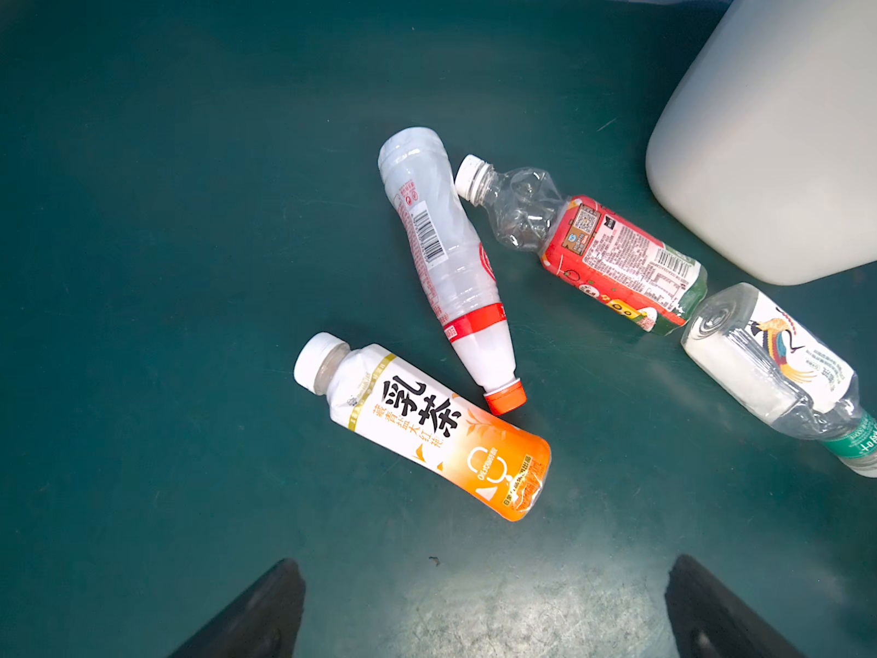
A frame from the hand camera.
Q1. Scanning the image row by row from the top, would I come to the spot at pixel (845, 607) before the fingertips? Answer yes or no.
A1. no

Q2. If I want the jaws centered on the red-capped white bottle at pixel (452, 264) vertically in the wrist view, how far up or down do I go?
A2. 2.2 centimeters up

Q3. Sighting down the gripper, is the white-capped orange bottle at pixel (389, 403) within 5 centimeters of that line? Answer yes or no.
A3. no

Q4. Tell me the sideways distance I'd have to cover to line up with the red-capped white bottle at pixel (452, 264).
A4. 2.0 centimeters left

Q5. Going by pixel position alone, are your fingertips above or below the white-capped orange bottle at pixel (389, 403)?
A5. below

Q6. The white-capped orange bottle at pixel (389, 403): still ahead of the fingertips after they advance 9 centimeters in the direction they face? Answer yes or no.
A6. yes

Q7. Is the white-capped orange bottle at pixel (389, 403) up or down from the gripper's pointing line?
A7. down

